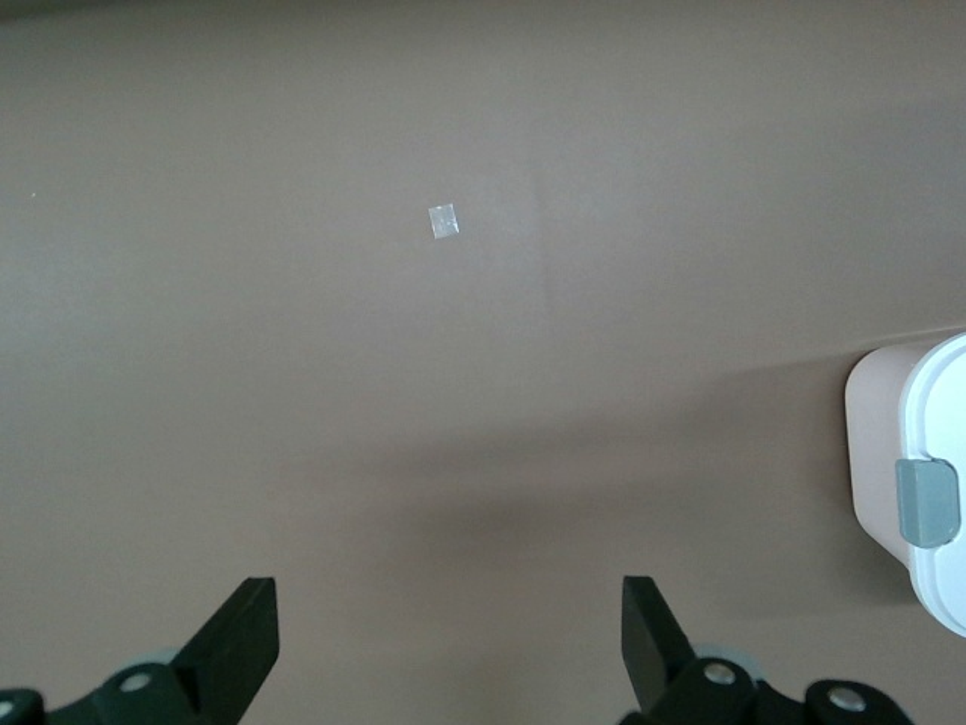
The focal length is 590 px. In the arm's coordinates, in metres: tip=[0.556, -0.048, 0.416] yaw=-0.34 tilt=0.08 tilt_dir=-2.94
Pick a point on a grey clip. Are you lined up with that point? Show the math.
Grey clip: at (930, 521)
Spot straight below the gripper: (507, 377)
Offset right in the picture ≈ 0.306 m
Offset up in the picture ≈ -0.087 m
Picture right, in the arm's axes = (cos(yaw), sin(yaw)) = (cos(-0.34), sin(-0.34)) = (0.943, -0.333)
Picture up, in the arm's axes = (-sin(yaw), cos(yaw)) = (0.333, 0.943)
Move = offset right · picture right + offset up · picture up = 0.306 · (0.943, -0.333) + (-0.087) · (0.333, 0.943) = (0.260, -0.184) m
New position = tip + move = (0.556, -0.048) + (0.260, -0.184) = (0.816, -0.232) m
Length of the move = √(0.260² + (-0.184)²) = 0.319 m
Lined up (within 0.02 m)? 0.319 ≥ 0.02, so no
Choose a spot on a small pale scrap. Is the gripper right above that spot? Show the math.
Small pale scrap: at (441, 215)
Spot straight below the gripper: (507, 377)
Offset right in the picture ≈ -0.060 m
Offset up in the picture ≈ 0.155 m
Picture right, in the arm's axes = (cos(yaw), sin(yaw)) = (cos(-0.34), sin(-0.34)) = (0.943, -0.333)
Picture up, in the arm's axes = (-sin(yaw), cos(yaw)) = (0.333, 0.943)
Move = offset right · picture right + offset up · picture up = -0.060 · (0.943, -0.333) + 0.155 · (0.333, 0.943) = (-0.005, 0.166) m
New position = tip + move = (0.556, -0.048) + (-0.005, 0.166) = (0.551, 0.118) m
Length of the move = √((-0.005)² + 0.166²) = 0.166 m
Lined up (within 0.02 m)? 0.166 ≥ 0.02, so no
